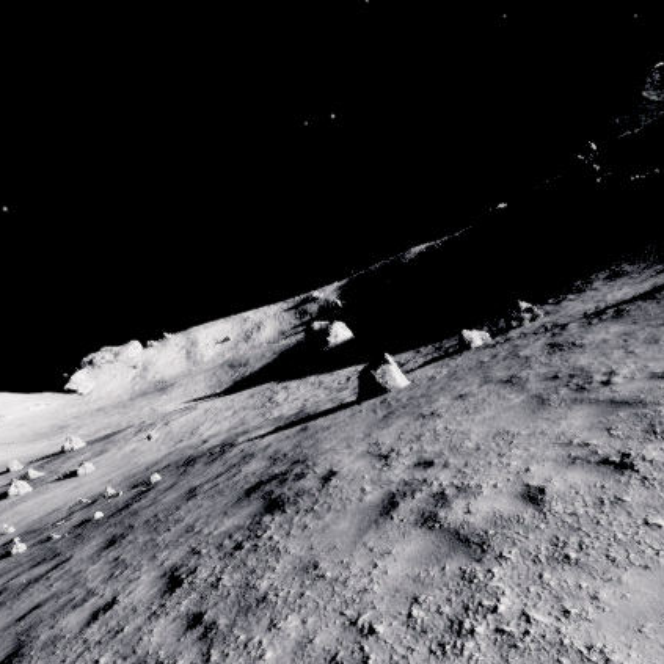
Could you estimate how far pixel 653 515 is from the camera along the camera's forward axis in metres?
4.66

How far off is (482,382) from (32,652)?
10.1 metres

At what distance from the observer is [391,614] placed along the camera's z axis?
4403mm

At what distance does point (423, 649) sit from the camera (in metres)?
3.84

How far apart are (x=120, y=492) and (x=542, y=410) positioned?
43.3 ft

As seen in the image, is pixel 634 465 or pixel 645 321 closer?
pixel 634 465

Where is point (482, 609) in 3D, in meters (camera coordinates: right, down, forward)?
(1.24, 2.31, 4.09)

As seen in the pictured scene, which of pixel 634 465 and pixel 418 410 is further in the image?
pixel 418 410

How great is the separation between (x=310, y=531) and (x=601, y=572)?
3832 mm

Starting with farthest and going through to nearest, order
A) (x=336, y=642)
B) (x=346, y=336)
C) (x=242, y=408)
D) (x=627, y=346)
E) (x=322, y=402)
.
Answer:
(x=346, y=336) → (x=242, y=408) → (x=322, y=402) → (x=627, y=346) → (x=336, y=642)

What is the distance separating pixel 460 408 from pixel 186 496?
6.77 meters

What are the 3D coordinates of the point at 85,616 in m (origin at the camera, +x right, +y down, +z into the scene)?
(-3.37, 3.90, 6.60)

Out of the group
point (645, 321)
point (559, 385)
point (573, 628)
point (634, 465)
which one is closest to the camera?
point (573, 628)

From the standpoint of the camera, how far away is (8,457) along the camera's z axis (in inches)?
2740

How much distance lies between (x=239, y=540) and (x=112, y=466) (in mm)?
21476

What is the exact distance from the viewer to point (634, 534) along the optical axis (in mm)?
4466

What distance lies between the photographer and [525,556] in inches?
183

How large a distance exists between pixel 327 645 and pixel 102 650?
3.00 metres

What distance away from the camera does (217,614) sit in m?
5.43

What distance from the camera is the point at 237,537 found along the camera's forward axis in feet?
24.9

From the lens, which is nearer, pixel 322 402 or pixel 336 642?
pixel 336 642

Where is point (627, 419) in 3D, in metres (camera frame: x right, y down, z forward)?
(4.14, 1.27, 7.13)

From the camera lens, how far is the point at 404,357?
3303cm
